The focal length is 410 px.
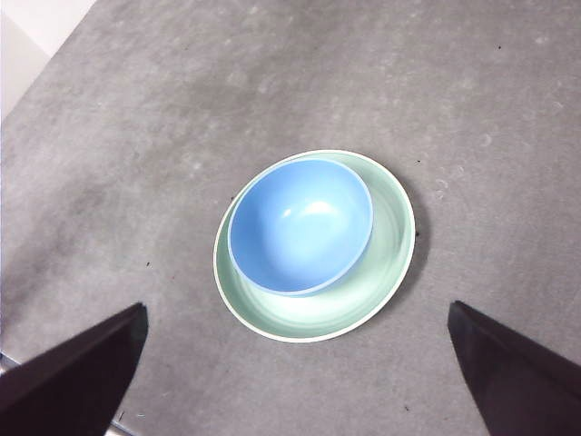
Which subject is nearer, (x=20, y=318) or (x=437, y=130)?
(x=437, y=130)

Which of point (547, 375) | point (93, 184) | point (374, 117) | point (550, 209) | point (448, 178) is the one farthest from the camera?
point (93, 184)

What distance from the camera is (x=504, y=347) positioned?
0.09 m

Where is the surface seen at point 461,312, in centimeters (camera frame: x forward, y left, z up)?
(11.3, -4.5, -2.6)

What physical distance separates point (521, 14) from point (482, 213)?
25.3 centimetres

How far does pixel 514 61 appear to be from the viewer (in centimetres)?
43.1

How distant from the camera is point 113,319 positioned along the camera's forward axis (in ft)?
0.36

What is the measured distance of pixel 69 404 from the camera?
0.09 meters

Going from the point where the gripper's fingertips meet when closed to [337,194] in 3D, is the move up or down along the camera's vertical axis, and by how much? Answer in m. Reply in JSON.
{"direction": "up", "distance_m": 0.052}

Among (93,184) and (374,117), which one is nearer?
(374,117)

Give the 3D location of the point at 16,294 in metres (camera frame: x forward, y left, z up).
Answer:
(0.516, 0.353, -0.098)

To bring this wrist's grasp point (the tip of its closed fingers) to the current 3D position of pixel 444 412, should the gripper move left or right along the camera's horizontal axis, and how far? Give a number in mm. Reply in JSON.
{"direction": "right", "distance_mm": 108}

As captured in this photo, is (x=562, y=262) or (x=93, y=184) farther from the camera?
(x=93, y=184)

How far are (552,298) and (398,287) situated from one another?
11.6cm

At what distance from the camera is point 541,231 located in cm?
34.3

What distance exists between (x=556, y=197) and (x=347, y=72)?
0.28 meters

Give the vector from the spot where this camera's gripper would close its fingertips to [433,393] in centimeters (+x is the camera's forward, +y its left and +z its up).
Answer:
(19.1, -10.2, -10.5)

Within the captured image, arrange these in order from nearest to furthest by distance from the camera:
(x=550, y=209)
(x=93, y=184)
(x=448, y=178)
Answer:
(x=550, y=209)
(x=448, y=178)
(x=93, y=184)

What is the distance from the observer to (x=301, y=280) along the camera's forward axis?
386 mm

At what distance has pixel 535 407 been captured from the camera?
8.4 cm

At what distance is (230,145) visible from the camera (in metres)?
0.51

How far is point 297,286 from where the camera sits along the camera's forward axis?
1.233 feet

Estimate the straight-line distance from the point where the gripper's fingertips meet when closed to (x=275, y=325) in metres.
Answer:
0.26

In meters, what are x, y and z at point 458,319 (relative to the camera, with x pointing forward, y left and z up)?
(0.115, -0.045, -0.029)

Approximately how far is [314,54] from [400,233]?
29.3cm

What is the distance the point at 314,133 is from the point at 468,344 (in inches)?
15.46

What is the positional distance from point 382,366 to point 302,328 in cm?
7.6
